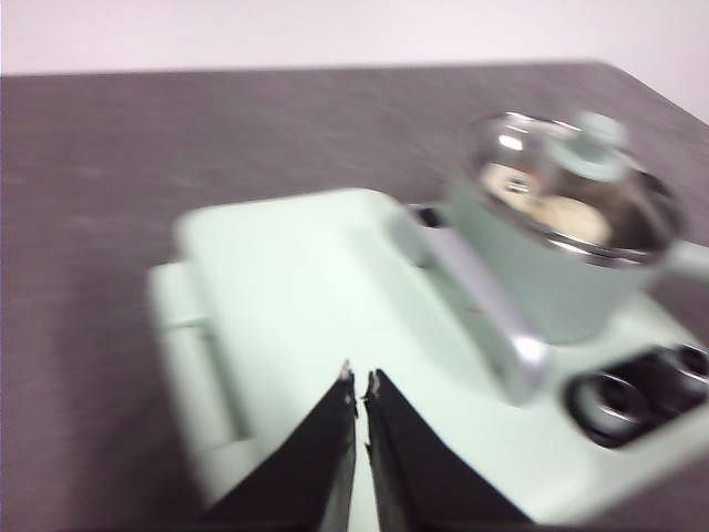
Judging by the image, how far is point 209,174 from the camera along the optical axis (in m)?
0.514

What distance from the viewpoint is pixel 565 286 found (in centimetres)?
32.2

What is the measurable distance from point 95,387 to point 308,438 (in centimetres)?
29.8

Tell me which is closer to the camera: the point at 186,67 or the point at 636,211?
the point at 636,211

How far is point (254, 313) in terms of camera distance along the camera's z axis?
11.41 inches

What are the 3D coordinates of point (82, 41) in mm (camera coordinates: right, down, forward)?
(-316, -254, 570)

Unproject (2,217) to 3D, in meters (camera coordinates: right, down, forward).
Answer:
(-0.298, -0.040, 0.418)

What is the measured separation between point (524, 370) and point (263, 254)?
0.173 metres

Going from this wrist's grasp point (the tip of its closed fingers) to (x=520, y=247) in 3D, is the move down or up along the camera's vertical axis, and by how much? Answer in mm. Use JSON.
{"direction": "up", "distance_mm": 42}

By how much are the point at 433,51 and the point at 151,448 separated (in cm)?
71.5

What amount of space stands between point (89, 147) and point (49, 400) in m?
0.285

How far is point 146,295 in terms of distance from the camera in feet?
1.286

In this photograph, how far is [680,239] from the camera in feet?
1.097

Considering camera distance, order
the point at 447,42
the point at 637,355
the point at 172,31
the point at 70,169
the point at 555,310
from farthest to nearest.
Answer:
the point at 447,42 → the point at 172,31 → the point at 70,169 → the point at 637,355 → the point at 555,310

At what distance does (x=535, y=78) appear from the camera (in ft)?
2.858

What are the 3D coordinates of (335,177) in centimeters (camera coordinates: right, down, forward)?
(-3.1, -9.8, 55.3)

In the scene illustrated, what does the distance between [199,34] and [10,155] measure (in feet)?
0.884

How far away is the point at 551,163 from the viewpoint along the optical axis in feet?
1.183

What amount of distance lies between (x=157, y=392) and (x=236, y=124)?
0.353 metres

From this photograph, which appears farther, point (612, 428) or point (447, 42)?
point (447, 42)

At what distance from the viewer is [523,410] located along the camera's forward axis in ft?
0.906

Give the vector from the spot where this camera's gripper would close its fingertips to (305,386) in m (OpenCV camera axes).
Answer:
(-0.031, 0.033, 0.139)

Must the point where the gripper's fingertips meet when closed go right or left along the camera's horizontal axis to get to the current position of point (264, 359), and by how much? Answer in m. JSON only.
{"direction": "left", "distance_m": 0.054}

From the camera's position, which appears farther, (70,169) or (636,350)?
(70,169)

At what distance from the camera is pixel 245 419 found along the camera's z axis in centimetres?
25.2

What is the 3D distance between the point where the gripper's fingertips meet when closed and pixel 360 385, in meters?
0.150

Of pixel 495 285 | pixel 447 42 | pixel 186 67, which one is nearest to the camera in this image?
pixel 495 285
